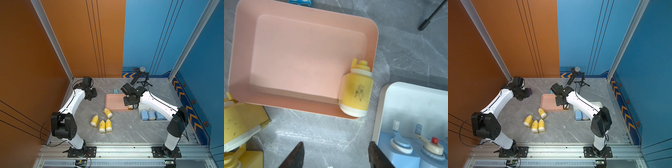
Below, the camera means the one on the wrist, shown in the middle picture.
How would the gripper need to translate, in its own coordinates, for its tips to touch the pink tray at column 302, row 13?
left: 7.1 cm, up: 11.5 cm and forward: 19.4 cm

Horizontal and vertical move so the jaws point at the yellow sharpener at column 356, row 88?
right: 3.0 cm and up: 1.3 cm

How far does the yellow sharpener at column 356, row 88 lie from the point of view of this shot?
16.5 cm

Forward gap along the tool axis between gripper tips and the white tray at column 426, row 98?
15.5 cm

